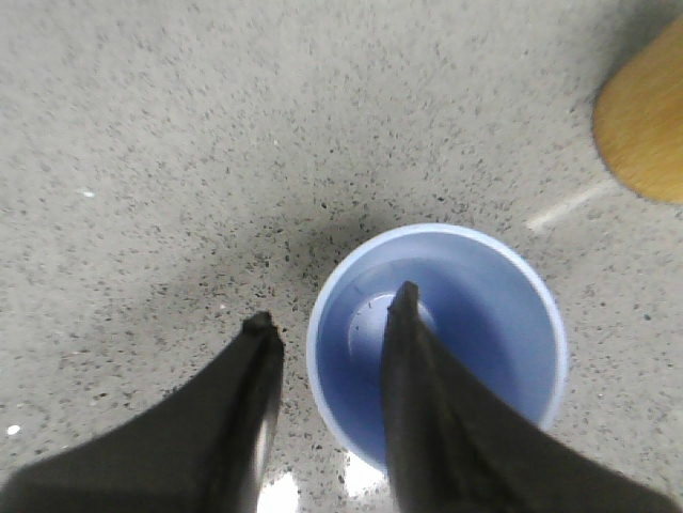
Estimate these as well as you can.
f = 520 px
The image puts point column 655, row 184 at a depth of 26.3 centimetres.
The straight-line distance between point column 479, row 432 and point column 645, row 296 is 23.6 centimetres.
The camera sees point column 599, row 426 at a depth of 25.6 centimetres.
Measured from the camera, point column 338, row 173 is 27.6 centimetres away.
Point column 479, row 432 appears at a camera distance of 7.4 centimetres.
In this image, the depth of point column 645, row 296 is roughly 26.8 centimetres.
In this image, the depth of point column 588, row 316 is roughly 26.6 centimetres.
